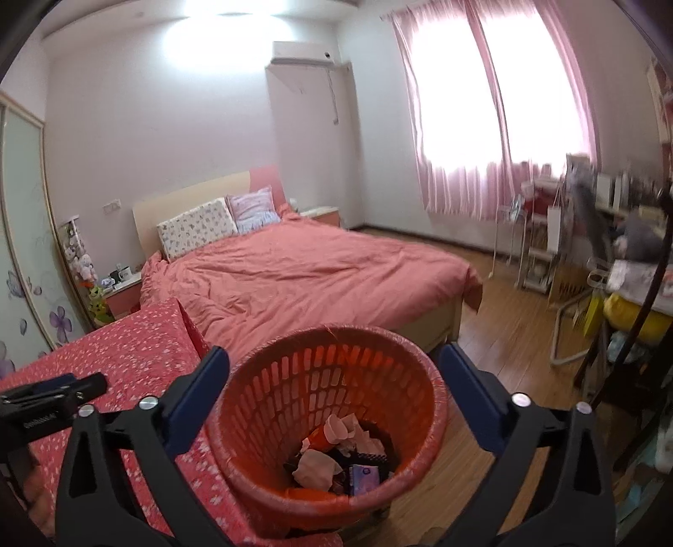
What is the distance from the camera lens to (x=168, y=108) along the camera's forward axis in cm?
161.7

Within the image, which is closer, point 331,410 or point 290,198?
point 331,410

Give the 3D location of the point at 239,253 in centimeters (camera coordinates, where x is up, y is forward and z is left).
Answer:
(13.9, 166.2, 65.8)

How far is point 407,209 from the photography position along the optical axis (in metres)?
2.709

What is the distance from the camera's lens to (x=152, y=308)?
1.630 feet

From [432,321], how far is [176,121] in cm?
253.0

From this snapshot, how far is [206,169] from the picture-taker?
80.06 inches

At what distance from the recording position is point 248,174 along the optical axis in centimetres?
224.6

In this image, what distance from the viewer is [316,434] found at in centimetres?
39.6

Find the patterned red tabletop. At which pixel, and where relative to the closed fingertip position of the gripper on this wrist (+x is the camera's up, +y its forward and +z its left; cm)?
(126, 358), offset (-11.3, 20.2, 37.7)

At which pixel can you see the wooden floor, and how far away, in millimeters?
(505, 337), 1179 millimeters

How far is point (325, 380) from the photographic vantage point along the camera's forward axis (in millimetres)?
407

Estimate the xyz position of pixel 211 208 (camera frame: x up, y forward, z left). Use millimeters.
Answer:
(570, 1993, 1080)

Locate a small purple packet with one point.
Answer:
[364,478]

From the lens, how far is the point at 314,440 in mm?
387

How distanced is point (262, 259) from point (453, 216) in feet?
5.957

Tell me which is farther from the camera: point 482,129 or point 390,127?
point 390,127

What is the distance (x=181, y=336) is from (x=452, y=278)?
0.973 m

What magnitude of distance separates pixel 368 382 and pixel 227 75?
280.9 cm

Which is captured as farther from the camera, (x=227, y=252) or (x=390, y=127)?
(x=390, y=127)
